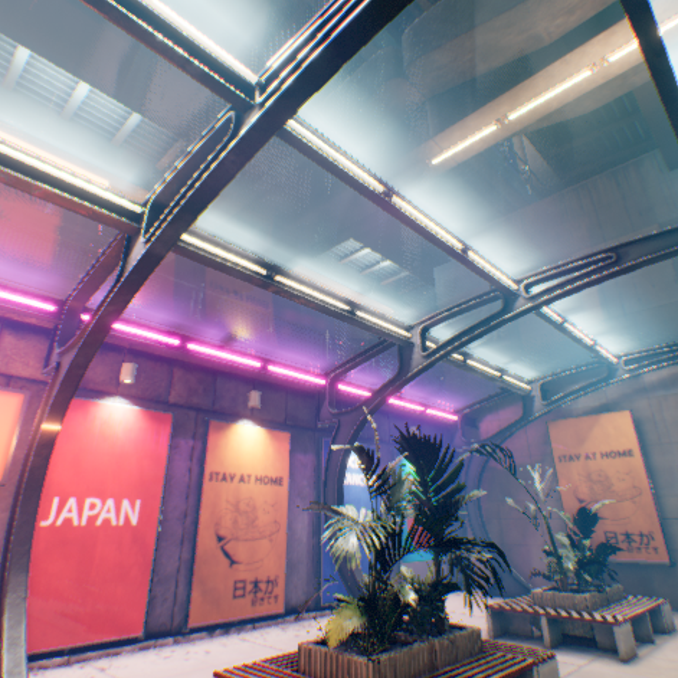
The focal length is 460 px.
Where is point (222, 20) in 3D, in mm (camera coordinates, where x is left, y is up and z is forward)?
(3414, 9330, 12824)

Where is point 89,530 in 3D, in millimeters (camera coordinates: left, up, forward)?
(4820, -3661, 9053)

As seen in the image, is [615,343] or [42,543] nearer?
[42,543]

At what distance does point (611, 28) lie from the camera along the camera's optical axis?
10.1 m

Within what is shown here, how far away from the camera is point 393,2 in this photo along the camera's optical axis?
159 inches

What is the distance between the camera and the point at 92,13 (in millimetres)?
11114

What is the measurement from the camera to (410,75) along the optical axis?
42.0ft

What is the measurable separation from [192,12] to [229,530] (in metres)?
14.1

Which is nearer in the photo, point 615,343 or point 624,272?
point 624,272

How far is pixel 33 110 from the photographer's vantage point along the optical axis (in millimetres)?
14825

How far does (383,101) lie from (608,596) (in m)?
13.9

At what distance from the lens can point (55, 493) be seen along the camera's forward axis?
876cm

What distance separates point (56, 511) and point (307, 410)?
22.9 feet

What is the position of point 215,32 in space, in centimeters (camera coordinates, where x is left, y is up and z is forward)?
(370, 918, 1311)

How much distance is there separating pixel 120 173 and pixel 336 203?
8194 mm

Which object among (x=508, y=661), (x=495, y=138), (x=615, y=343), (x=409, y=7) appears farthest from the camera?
(x=409, y=7)

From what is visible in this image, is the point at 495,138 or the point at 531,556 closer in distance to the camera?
the point at 495,138

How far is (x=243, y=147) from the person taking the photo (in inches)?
209

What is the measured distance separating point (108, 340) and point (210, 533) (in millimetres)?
4970

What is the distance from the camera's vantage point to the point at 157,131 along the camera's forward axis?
16.4 m

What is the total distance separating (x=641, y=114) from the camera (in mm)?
14198

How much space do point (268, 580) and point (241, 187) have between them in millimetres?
13453

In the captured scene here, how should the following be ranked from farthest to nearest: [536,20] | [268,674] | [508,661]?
[536,20], [508,661], [268,674]
